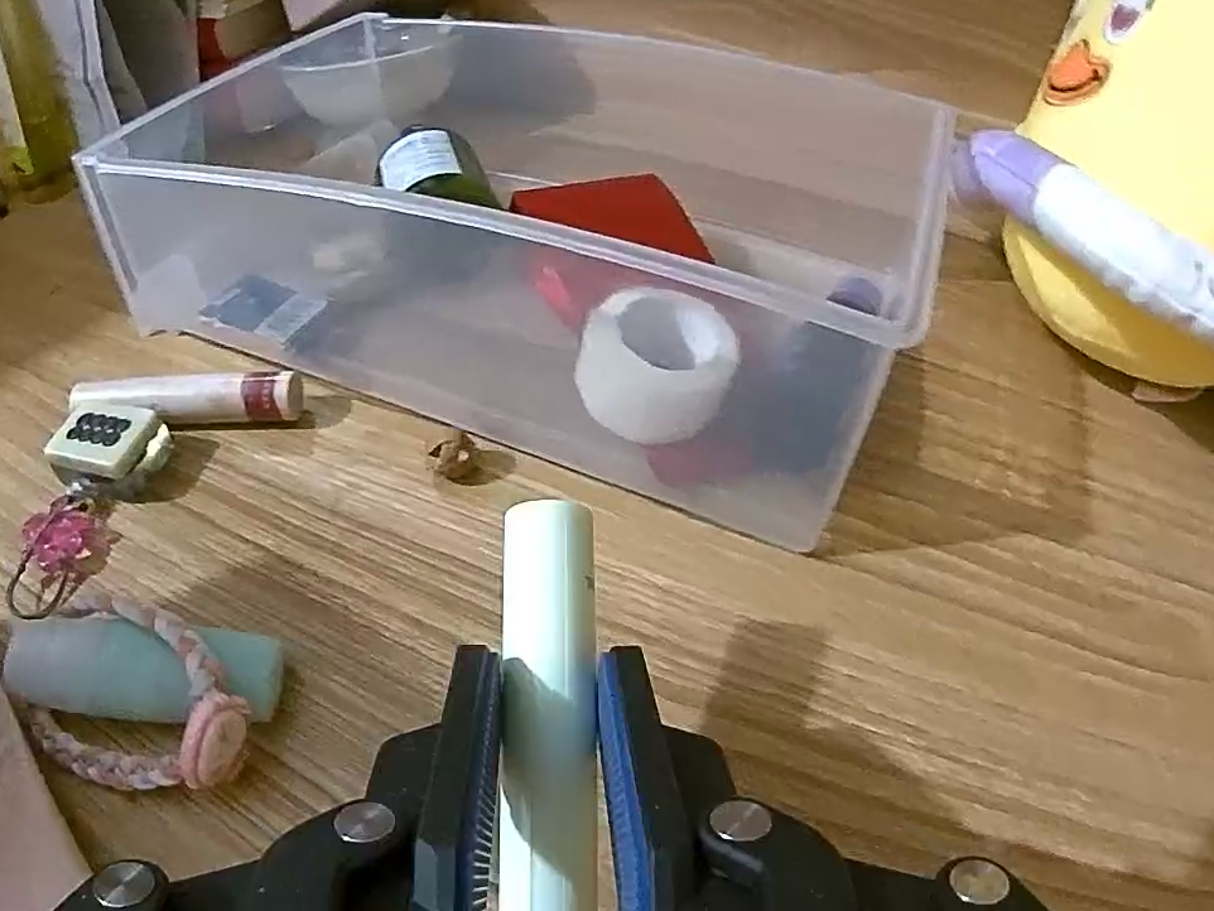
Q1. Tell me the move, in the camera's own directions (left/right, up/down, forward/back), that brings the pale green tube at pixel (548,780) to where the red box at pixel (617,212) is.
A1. 2.6 cm right; 13.7 cm up; 14.8 cm forward

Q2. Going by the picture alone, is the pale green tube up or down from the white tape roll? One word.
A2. Down

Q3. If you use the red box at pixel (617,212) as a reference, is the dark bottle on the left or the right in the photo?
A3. Left

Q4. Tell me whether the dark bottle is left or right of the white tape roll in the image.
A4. Left

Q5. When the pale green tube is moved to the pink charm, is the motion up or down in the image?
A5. Up

